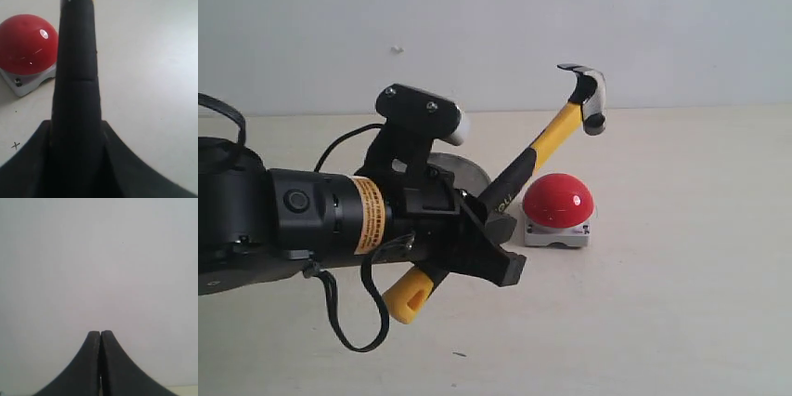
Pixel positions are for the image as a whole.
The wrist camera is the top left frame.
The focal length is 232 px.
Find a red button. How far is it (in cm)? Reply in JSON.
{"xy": [23, 43], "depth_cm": 28.2}
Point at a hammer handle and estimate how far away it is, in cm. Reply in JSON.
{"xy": [75, 74], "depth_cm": 9.1}
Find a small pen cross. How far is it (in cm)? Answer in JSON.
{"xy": [15, 146], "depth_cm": 27.9}
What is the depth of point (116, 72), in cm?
36.1
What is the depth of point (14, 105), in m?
0.308
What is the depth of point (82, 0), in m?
0.109
